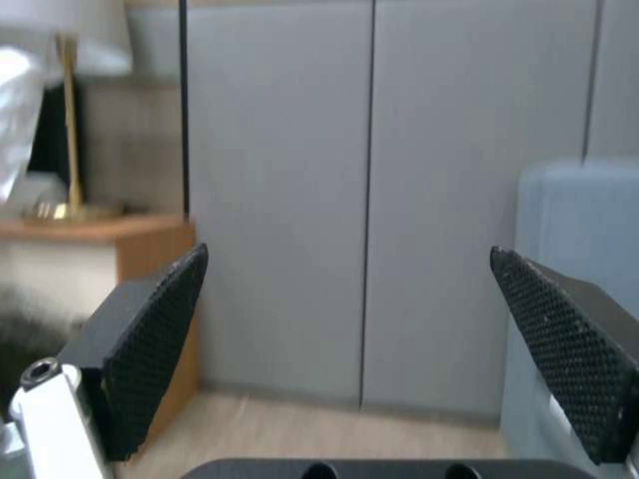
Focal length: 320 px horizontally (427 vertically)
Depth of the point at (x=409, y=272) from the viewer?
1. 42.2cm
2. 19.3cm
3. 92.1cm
3
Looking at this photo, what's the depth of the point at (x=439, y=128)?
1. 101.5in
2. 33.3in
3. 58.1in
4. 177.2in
2
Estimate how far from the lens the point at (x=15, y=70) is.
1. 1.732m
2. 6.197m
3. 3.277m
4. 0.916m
4
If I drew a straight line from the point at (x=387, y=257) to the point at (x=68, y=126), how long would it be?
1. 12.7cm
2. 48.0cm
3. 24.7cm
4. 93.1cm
4
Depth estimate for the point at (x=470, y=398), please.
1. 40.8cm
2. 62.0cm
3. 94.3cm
3
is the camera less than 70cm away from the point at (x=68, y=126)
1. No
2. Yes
1
